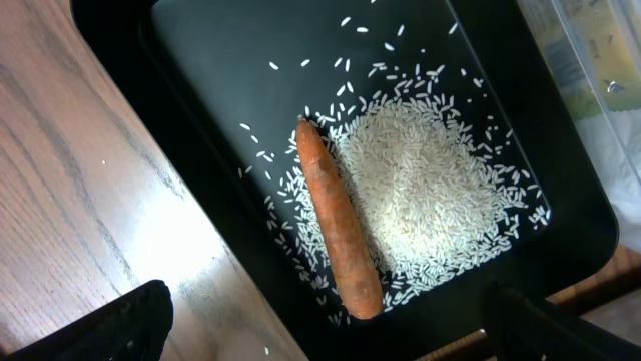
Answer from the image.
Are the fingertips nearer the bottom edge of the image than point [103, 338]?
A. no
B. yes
A
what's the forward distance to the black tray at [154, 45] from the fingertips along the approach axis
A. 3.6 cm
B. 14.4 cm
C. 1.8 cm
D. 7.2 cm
B
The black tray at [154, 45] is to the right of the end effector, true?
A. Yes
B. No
B
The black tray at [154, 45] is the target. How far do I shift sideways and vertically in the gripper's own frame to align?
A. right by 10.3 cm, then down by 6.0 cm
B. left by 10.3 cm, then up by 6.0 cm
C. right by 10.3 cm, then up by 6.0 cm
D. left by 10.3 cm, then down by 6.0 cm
B
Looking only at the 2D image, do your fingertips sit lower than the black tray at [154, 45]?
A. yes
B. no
A
